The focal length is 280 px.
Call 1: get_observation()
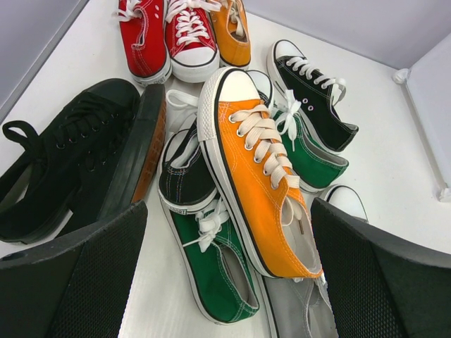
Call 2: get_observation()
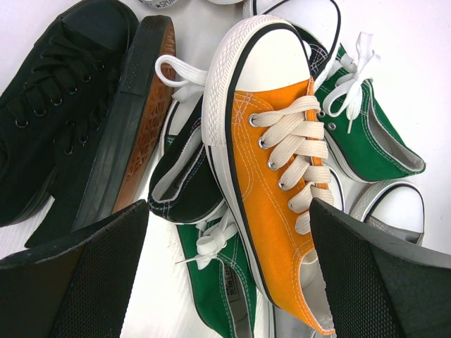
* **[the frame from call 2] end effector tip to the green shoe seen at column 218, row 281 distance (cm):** 15
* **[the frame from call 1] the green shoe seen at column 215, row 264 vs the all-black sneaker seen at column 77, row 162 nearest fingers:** green shoe
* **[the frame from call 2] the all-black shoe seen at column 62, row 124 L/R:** left
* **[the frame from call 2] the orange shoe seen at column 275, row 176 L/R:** right
